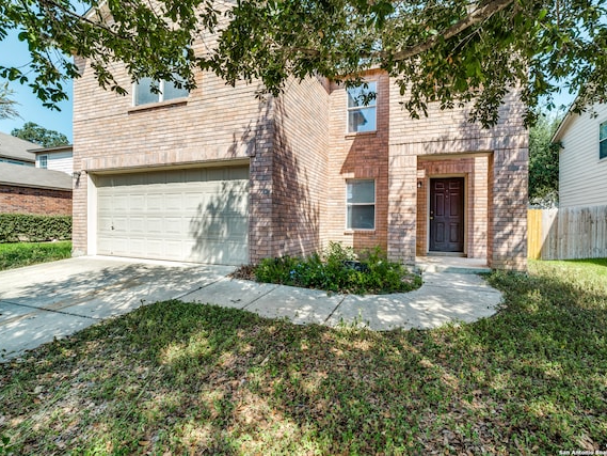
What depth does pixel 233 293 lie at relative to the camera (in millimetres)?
5046

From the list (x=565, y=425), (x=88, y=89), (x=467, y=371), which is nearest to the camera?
(x=565, y=425)

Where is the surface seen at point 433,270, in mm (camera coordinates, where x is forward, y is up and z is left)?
(6887, -1002, -3064)

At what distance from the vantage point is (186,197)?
745cm

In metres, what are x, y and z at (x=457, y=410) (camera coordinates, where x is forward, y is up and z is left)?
(2.12, -1.32, -1.12)

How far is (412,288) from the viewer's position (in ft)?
17.2

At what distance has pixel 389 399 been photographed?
7.32 feet

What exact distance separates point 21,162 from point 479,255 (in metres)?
29.6

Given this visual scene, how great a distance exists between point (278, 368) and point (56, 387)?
5.98 ft

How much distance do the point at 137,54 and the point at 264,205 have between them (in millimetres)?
3290

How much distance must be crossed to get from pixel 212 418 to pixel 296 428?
0.60m

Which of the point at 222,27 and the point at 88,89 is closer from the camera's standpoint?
the point at 222,27

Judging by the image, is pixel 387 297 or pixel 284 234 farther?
pixel 284 234

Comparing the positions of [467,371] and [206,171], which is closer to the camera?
[467,371]

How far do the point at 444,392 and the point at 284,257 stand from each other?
4455mm

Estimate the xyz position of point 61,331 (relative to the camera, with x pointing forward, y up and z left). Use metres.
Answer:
(3.51, -1.21, 2.82)

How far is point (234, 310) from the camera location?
4178mm

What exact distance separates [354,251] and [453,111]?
4441mm

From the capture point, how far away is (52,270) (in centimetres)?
664

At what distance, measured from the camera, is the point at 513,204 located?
250 inches

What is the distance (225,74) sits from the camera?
14.2 ft

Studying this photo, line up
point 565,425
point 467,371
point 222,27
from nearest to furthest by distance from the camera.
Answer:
1. point 565,425
2. point 467,371
3. point 222,27

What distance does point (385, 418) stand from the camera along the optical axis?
2.04m
